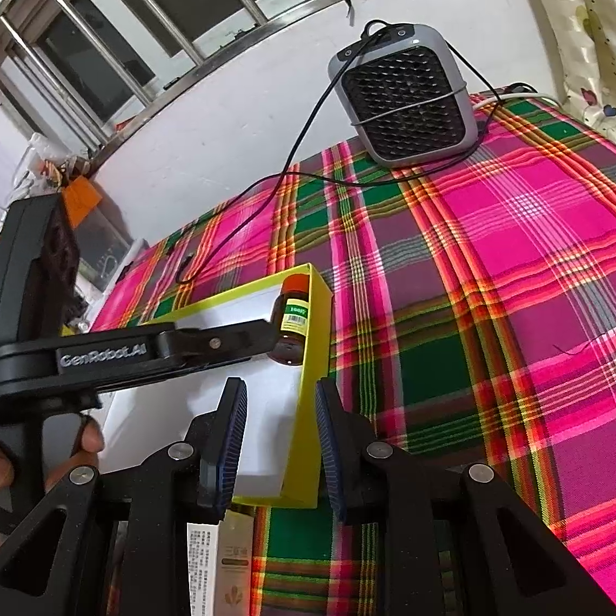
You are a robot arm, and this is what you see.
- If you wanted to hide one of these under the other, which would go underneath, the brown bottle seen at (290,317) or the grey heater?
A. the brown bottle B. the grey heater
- A.
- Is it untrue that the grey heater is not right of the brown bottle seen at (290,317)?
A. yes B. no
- A.
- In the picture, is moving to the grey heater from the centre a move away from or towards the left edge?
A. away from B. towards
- A.
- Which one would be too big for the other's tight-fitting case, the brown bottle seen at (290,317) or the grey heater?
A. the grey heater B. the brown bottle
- A.
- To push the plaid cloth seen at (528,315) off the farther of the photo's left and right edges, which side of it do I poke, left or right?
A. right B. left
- A.
